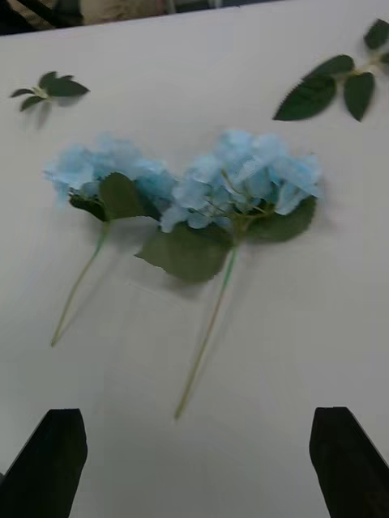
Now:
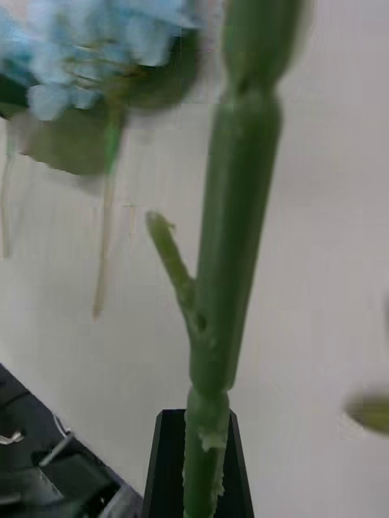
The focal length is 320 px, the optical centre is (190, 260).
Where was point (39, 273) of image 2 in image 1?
[95, 369]
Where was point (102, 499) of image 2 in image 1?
out of view
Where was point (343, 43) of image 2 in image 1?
out of view
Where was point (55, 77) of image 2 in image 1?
[190, 204]
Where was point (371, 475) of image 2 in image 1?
out of view
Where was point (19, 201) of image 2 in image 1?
[81, 293]
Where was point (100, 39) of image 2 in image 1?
[248, 190]
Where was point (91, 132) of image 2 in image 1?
[197, 247]
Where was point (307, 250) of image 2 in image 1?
out of view
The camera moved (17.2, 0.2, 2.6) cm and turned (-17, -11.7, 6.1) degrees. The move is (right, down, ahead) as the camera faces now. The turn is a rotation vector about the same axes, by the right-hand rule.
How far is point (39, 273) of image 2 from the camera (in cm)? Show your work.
Match in image 1: (95, 369)
Lens distortion: small
With the camera's turn undone = (95, 369) rotated by (17, 11.7, -6.1) degrees = (173, 273)
Disparity in x = 173 - 39 = 134 px
Pixels from centre = 173 - 190 = -17 px
Depth = (focal length * move right - pixels from centre * move ahead) / disparity = (320 * 17.2 - (-17) * 2.6) / 134 = (5504 - (-44.2)) / 134 = 5548.2 / 134 = 41.4 cm
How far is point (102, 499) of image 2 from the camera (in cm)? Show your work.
Match in image 1: out of view, so can't triangulate
Depth by eye: about 53.9 cm
